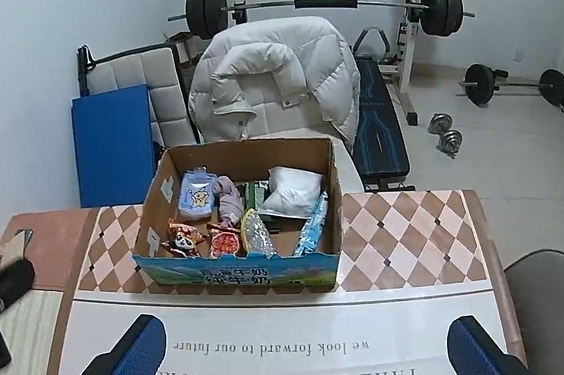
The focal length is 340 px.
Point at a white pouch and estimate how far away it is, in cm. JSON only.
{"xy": [294, 185], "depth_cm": 62.1}
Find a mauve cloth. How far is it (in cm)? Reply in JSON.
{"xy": [228, 195], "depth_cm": 64.6}
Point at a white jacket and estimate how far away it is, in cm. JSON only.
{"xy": [275, 78], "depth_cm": 110.1}
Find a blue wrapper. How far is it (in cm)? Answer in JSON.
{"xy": [314, 226], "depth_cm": 59.0}
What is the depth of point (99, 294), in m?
0.578
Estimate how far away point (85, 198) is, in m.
1.045
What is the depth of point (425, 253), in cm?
61.3
